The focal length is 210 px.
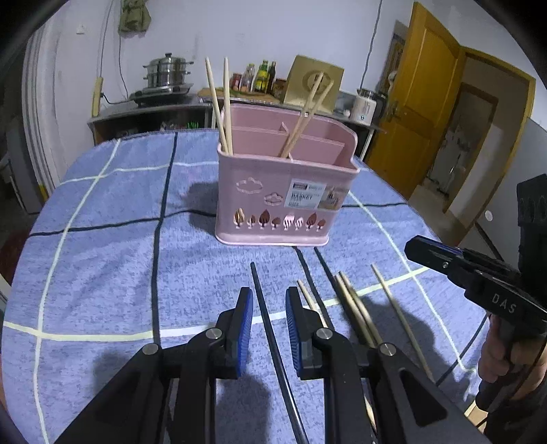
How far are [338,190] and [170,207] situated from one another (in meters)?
0.217

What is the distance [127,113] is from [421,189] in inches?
140.89

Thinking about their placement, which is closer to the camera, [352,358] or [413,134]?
[352,358]

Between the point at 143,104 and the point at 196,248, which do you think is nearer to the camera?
the point at 196,248

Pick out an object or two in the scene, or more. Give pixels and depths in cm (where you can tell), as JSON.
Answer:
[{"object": "pink divided basket", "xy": [283, 191], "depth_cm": 20.4}, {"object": "black chopstick", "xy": [269, 324], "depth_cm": 18.2}, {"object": "yellow door", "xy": [420, 112], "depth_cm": 111.7}, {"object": "steel steamer pot", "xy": [167, 71]}]

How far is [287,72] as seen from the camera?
3.782 ft

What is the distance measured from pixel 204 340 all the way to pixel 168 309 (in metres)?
0.120

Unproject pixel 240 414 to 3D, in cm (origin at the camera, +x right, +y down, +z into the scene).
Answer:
(-2.4, 13.8, 12.0)

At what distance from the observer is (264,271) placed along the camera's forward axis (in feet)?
0.730

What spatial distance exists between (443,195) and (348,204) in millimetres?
4016

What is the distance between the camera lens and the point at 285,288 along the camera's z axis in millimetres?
212

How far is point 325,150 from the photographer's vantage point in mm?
222

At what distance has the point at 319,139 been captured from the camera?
0.699ft

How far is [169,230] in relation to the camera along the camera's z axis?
23.0 centimetres

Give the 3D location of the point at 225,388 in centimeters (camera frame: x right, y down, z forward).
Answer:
(-3.7, 12.0, 13.4)

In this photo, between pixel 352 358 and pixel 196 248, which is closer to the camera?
pixel 352 358

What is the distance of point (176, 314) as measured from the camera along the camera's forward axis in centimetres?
16.9

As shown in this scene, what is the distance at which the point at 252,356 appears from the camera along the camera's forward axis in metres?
0.159
